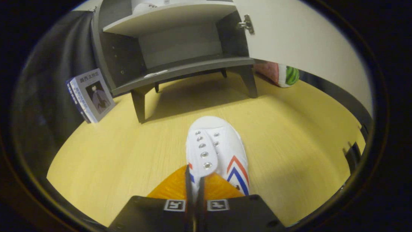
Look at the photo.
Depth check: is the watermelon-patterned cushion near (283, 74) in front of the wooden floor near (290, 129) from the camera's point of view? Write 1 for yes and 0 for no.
0
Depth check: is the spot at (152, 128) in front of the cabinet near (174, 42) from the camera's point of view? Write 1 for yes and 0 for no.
1
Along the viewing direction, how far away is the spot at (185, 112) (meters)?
0.35 meters.
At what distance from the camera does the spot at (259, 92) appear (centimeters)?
39 centimeters.
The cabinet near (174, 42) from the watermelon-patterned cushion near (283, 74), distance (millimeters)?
452 millimeters.
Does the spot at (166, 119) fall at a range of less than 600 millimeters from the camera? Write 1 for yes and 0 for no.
1
